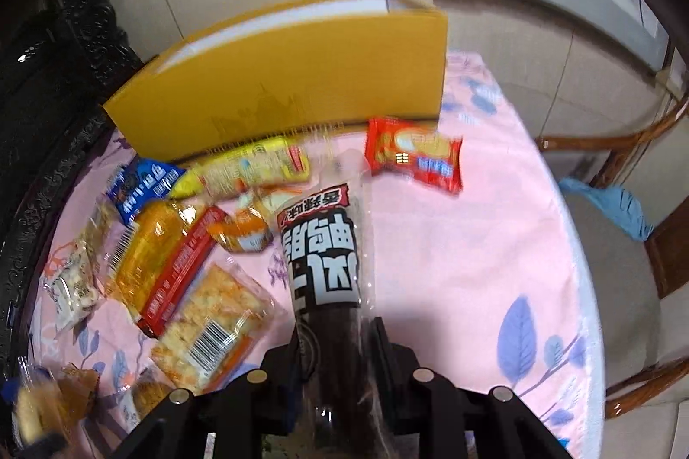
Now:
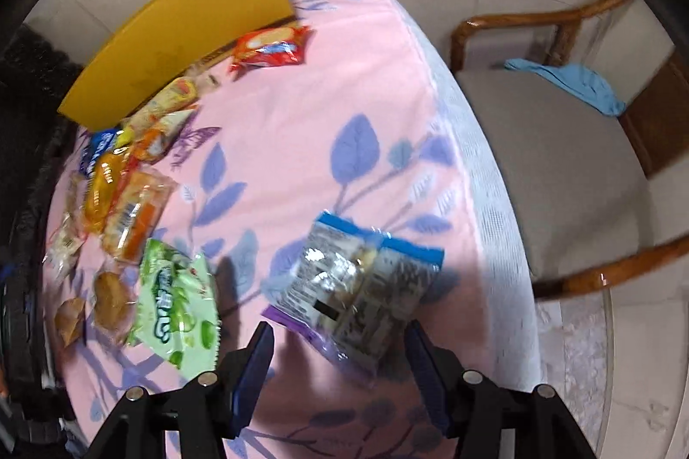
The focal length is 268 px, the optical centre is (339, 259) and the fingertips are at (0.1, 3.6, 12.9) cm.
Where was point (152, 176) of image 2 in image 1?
[251, 293]
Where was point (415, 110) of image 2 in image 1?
[565, 301]
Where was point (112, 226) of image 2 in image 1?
[178, 342]
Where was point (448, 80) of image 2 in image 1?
[584, 264]
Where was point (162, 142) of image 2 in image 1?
[263, 238]
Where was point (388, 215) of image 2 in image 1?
[539, 411]
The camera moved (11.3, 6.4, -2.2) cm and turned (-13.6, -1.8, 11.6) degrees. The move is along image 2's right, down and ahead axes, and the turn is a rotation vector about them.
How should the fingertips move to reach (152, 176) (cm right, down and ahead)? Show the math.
Same point in image 1: (251, 293)
Lens distortion: too large to triangulate
Depth ≈ 17.4 cm
Right of the camera ≈ -15.5 cm
Down from the camera ≈ -6.9 cm
Offset = (right, down, depth) - fingertips = (-15.5, -6.9, 17.4) - (0.1, 3.6, 12.9) = (-15.6, -10.5, 4.5) cm
Would the fingertips close on that exact spot? no
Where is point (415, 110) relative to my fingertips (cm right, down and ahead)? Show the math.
Same point in image 1: (565, 301)
Lens distortion: too large to triangulate
Depth ≈ 15.3 cm
Right of the camera ≈ 5.0 cm
Down from the camera ≈ -9.9 cm
Offset = (right, down, depth) - fingertips = (5.0, -9.9, 15.3) - (0.1, 3.6, 12.9) = (4.9, -13.5, 2.4) cm
Would the fingertips close on that exact spot? no
